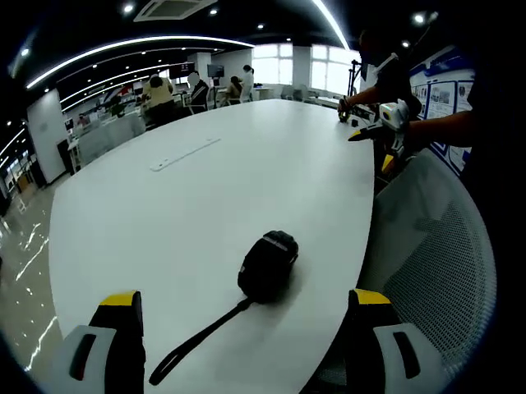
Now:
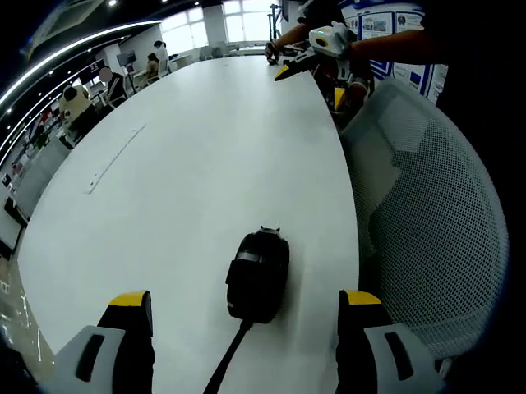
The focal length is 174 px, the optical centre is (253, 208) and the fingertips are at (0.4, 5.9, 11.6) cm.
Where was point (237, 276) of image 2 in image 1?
[256, 252]
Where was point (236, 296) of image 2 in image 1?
[248, 269]
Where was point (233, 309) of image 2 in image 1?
[242, 275]
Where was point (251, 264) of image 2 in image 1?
[270, 246]
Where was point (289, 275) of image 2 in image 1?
[295, 278]
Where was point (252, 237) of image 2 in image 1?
[274, 232]
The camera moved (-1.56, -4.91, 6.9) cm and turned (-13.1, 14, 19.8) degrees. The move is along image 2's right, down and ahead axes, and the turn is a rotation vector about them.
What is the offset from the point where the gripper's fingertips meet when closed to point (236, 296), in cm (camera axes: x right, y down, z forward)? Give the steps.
Match in image 1: (248, 269)
Lens distortion: too large to triangulate
Estimated depth ≈ 12.5 cm
Right of the camera ≈ -1.4 cm
Down from the camera ≈ 7.0 cm
From the fingertips = (right, down, depth) - fingertips = (-1.4, 7.0, 12.5) - (0.4, 5.9, 11.6) = (-1.8, 1.1, 0.9) cm
Between the fingers? maybe
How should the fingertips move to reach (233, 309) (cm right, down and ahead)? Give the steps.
Match in image 1: (242, 275)
Lens distortion: too large to triangulate
Estimated depth ≈ 12.9 cm
Right of the camera ≈ -1.8 cm
Down from the camera ≈ 8.5 cm
From the fingertips = (right, down, depth) - fingertips = (-1.8, 8.5, 12.9) - (0.4, 5.9, 11.6) = (-2.2, 2.6, 1.3) cm
Between the fingers? no
